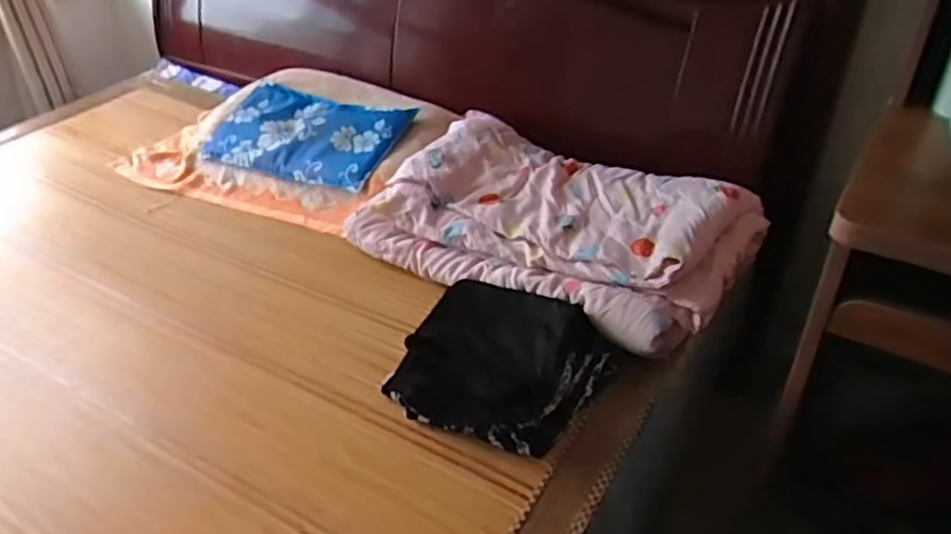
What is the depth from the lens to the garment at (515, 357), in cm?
86.8
